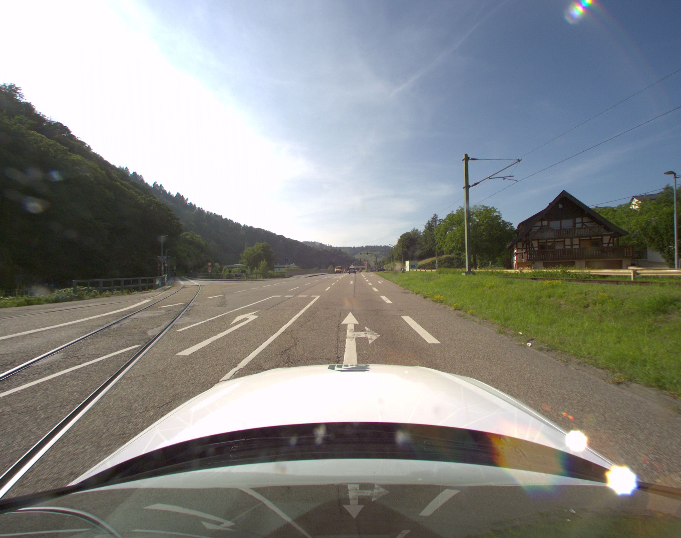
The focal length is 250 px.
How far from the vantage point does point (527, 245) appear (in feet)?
112

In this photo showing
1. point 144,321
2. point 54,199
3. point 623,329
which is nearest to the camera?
point 623,329

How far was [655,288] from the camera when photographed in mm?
5261

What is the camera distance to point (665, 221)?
69.8 feet

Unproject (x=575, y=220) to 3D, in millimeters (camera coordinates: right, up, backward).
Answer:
(27379, 5561, -30341)

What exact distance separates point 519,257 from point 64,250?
105 metres

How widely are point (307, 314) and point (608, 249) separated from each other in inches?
1313

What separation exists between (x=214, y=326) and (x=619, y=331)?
8.29 m

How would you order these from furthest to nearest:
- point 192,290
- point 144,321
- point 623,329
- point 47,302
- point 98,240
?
point 98,240
point 192,290
point 47,302
point 144,321
point 623,329

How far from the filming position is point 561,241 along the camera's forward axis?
31.0m

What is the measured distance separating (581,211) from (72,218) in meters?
93.1

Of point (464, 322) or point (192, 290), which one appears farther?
point (192, 290)

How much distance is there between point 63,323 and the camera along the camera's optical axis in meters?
6.52

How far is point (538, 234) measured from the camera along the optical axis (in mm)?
30810

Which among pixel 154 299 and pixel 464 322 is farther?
pixel 154 299

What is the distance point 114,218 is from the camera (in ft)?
242

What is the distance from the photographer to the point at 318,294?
14210 mm

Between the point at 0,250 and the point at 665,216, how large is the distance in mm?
92207

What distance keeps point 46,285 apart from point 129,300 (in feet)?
237

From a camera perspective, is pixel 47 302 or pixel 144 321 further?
pixel 47 302

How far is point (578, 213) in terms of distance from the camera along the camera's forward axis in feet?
98.8

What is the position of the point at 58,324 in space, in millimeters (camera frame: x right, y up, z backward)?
(-7206, -1405, -6400)

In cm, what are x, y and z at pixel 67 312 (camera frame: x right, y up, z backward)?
(-921, -147, -845)
